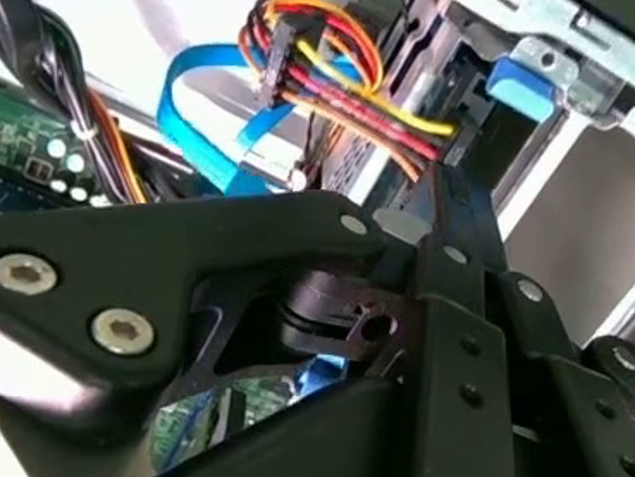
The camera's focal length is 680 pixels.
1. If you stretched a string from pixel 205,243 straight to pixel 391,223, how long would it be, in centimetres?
About 5.0 cm apart.
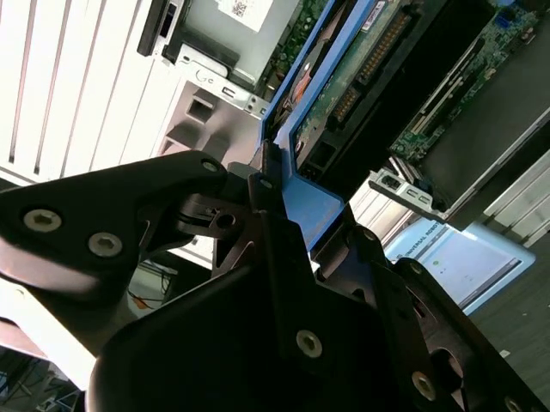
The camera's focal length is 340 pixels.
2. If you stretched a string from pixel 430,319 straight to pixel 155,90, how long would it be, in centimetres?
About 46.2 cm apart.
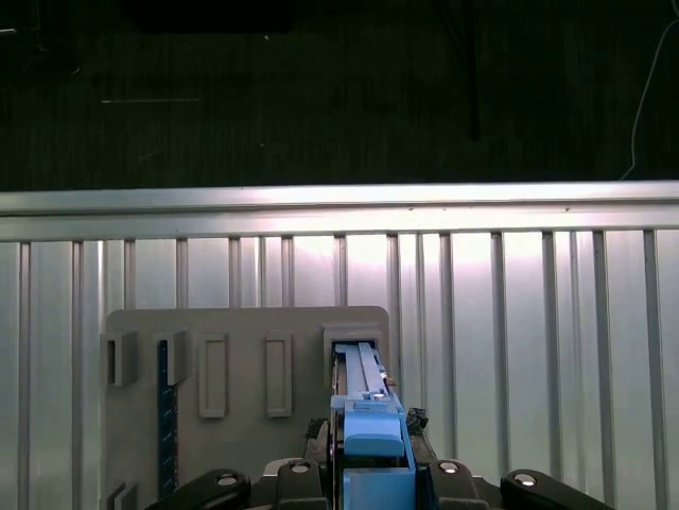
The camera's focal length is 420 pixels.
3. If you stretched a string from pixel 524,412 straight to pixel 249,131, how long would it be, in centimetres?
About 100.2 cm apart.
